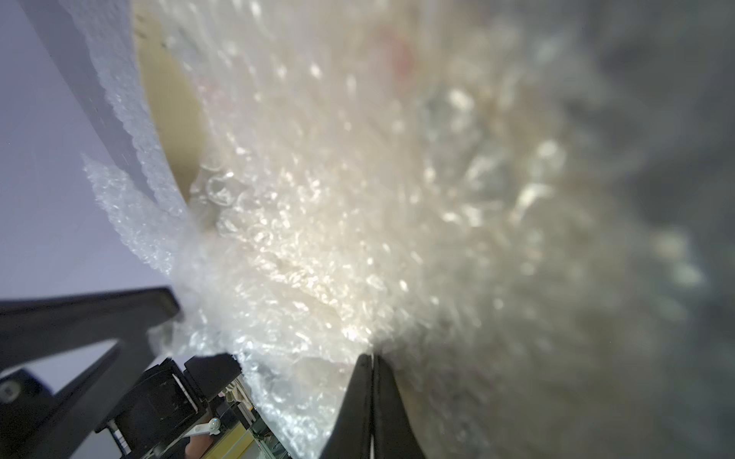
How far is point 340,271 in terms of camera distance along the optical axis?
8.5cm

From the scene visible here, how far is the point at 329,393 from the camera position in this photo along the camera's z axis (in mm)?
118

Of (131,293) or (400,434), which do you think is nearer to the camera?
(400,434)

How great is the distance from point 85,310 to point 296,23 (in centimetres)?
9.6

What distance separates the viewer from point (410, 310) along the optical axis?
0.248 feet

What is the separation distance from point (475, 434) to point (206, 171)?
123 mm

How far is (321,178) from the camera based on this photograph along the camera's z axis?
0.226 feet

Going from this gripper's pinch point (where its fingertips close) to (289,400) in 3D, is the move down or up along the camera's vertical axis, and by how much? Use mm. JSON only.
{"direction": "down", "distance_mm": 36}

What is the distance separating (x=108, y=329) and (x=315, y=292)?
0.063 metres

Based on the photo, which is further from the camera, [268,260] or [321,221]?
[268,260]

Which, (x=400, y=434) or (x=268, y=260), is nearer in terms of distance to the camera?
(x=400, y=434)

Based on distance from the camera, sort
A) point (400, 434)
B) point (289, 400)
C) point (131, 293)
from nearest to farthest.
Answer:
point (400, 434)
point (131, 293)
point (289, 400)

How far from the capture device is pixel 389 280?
75mm

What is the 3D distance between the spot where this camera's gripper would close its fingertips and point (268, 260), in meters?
0.054

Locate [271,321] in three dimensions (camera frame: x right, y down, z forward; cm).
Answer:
(-3.9, 3.7, 10.7)

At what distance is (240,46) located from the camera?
6.2 cm

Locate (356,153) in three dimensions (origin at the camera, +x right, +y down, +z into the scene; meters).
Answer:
(-0.002, -0.016, 0.060)

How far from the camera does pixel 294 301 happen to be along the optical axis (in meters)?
0.101

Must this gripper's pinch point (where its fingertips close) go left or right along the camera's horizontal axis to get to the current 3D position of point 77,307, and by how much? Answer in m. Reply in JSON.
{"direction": "left", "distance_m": 0.086}

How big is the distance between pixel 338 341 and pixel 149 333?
6.4 cm

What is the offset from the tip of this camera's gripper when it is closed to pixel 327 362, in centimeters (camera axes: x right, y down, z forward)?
(-1.7, 0.5, 1.7)

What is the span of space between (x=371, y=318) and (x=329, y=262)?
0.074 feet

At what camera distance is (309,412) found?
0.429ft

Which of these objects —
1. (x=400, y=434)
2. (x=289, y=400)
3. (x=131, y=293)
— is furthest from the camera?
(x=289, y=400)

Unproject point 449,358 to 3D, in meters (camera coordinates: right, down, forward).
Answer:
(0.024, 0.035, 0.074)

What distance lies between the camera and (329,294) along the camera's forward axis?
0.312 feet

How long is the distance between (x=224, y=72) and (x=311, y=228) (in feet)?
0.151
